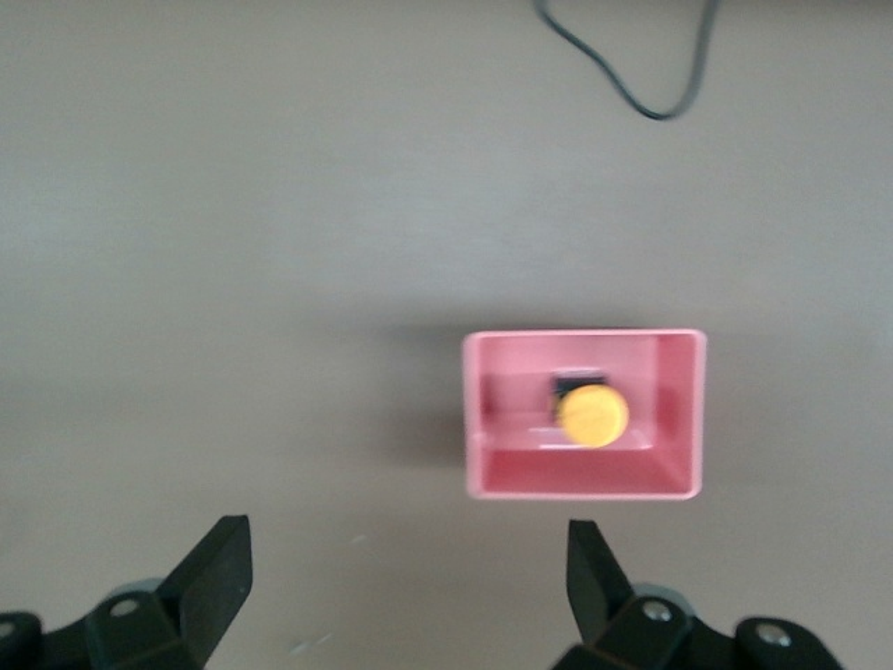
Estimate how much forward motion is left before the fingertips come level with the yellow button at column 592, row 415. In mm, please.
About 166mm along the axis.
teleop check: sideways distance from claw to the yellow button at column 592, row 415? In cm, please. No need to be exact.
Maybe 10cm to the right.
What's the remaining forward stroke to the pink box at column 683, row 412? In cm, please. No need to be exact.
About 19cm.
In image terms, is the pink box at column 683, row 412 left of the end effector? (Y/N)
N.
